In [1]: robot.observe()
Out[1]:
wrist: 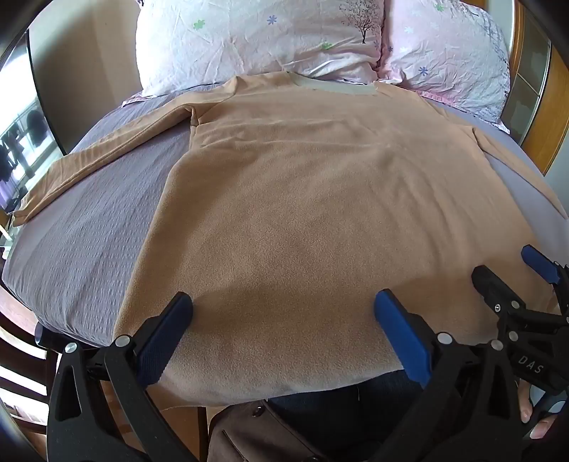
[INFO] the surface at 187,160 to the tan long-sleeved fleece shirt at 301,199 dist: 3.9 inches
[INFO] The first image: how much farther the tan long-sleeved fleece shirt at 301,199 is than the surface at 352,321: 2.0 inches
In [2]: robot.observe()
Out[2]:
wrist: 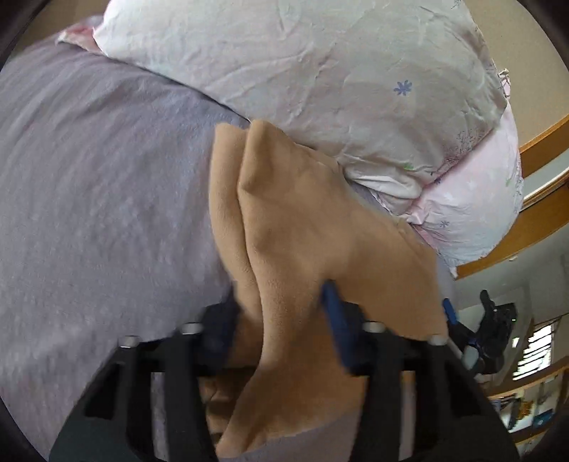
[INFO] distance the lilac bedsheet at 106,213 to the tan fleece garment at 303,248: 4.2 inches
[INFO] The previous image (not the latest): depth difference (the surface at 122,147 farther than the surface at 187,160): 1.7 inches
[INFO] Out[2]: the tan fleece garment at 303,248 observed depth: 4.9 inches
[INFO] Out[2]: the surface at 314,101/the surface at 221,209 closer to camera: the surface at 221,209
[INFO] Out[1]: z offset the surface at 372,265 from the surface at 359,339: 1.0 inches
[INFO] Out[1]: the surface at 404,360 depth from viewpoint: 2.7 inches
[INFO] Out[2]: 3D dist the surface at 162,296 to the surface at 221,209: 2.1 inches
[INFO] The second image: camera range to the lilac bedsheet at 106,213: 3.2 inches
